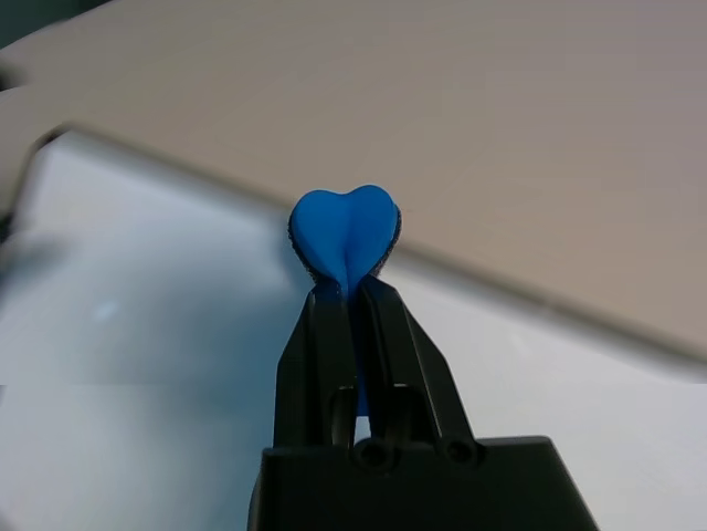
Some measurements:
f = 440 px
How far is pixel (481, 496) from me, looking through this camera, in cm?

6.1 cm.

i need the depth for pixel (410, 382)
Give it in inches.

3.3 in.

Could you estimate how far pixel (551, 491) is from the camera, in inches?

2.5 in.

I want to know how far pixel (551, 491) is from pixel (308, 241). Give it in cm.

9.4 cm.

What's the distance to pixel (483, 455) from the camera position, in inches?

2.7 in.

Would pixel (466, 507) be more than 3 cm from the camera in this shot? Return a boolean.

True

